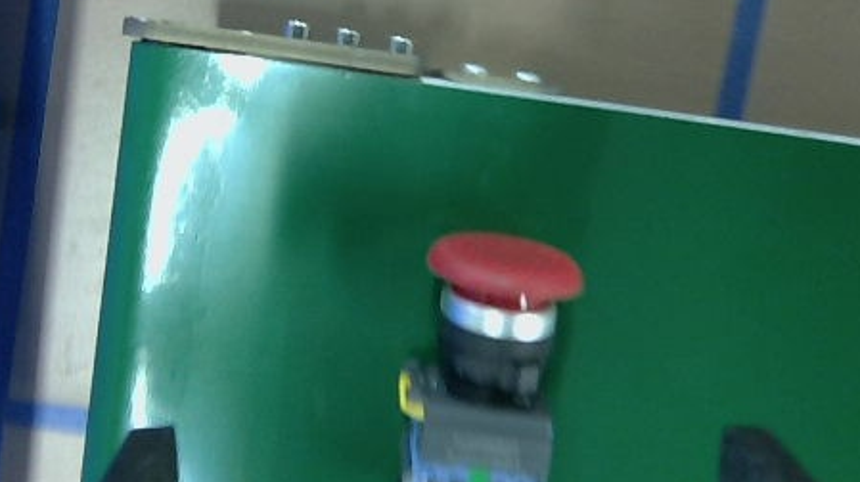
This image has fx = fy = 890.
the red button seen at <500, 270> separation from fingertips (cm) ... 7.6
